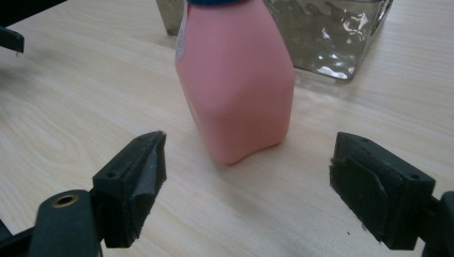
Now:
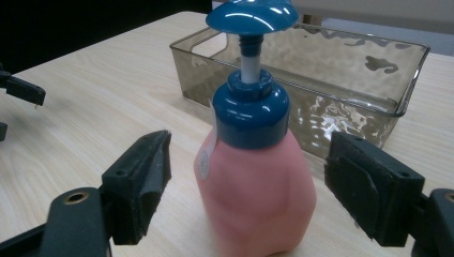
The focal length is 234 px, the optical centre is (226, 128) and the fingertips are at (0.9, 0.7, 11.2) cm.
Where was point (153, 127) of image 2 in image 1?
[140, 64]
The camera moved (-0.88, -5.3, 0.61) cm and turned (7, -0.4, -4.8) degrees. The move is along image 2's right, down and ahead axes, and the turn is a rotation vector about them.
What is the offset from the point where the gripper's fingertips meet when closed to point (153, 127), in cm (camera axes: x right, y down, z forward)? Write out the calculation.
Same point in image 1: (140, 64)
Lens distortion: small
Corrected for the turn = (140, 64) rotated by (-7, 0.4, 4.8) degrees = (148, 87)
Shift in y = 87 - 127 = -40 px
Pixels from centre = 87 - 128 = -41 px
Depth = (focal length * move down - pixels from centre * move ahead) / shift = (234 * (-5.3) - (-41) * 0.61) / (-40) = (-1240.2 - (-25.01)) / (-40) = -1215.19 / (-40) = 30.4 cm
Right of the camera ≈ -9.6 cm
Down from the camera ≈ 0.0 cm
Offset = (right, down, depth) - fingertips = (-9.6, 0.0, 30.4) - (0.9, 0.7, 11.2) = (-10.5, -0.7, 19.2) cm
Between the fingers? no
